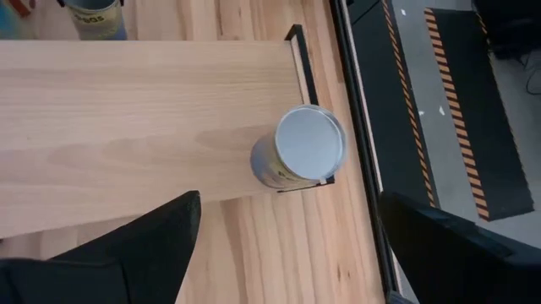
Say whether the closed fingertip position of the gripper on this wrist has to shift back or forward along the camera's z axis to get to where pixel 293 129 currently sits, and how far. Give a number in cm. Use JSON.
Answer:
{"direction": "forward", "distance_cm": 12.9}

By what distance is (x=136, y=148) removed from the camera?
290 millimetres

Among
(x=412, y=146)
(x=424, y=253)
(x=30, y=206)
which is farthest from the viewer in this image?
(x=412, y=146)

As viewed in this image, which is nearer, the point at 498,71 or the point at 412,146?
the point at 412,146

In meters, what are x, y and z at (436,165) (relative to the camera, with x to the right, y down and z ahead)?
(1.014, 0.073, 1.654)

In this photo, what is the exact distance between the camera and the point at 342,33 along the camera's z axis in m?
0.57

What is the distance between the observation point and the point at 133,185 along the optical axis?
282 millimetres

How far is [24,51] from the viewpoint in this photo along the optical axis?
277 millimetres

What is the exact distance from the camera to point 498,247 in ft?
0.21

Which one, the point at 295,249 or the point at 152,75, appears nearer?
the point at 152,75

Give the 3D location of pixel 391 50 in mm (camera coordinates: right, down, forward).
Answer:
(780, -662, 1739)

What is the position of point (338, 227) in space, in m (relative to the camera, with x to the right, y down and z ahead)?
(0.125, 0.133, 0.496)

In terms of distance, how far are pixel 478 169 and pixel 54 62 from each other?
2151 mm

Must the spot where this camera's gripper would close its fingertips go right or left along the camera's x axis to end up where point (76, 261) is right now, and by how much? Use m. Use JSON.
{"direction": "left", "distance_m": 0.050}

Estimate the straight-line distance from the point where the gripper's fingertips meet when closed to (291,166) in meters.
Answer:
0.12

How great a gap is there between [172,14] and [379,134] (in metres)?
1.37

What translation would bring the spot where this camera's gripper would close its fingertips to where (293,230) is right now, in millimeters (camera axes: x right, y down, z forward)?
(31, 112, 361)

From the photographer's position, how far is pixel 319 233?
1.584 feet

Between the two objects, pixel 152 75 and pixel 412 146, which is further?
pixel 412 146

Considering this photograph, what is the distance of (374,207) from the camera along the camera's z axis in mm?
512

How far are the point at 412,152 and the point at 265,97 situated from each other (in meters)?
1.53

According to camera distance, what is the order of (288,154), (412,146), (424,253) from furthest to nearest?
(412,146) > (288,154) > (424,253)

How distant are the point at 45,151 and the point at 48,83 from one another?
0.07m

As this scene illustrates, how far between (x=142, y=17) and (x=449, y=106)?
191.9 cm

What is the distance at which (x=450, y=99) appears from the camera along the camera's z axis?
1.80 metres

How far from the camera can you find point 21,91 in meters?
0.27

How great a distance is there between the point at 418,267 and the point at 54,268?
0.303 feet
